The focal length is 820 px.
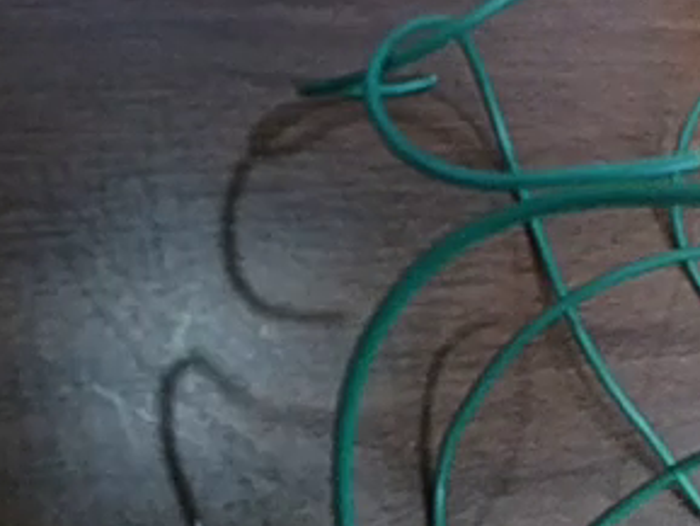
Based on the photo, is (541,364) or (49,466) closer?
(49,466)

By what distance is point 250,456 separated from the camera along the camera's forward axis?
11.2 centimetres

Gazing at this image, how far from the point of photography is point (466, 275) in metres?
0.133

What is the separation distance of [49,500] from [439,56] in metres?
0.097

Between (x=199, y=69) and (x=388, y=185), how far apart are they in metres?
0.035

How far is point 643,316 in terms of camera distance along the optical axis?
0.483 ft

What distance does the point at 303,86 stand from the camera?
0.128 metres

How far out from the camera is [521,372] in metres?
0.133

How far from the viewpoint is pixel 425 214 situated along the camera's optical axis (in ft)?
0.433

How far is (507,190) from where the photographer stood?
5.42 inches

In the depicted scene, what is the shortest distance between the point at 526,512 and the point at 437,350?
31 millimetres

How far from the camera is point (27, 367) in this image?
101mm

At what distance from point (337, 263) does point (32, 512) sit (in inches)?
2.25

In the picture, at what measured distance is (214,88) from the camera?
121mm

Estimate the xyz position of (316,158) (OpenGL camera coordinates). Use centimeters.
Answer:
(-0.5, 1.6, -12.6)

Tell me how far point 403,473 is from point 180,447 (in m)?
0.034

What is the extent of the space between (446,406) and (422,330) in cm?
1.2

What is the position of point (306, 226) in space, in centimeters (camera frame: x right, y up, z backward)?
(-0.7, 0.5, -12.3)

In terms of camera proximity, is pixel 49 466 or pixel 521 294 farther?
pixel 521 294

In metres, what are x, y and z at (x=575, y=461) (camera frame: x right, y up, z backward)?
(0.039, -0.034, -0.134)

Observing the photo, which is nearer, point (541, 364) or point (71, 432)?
point (71, 432)
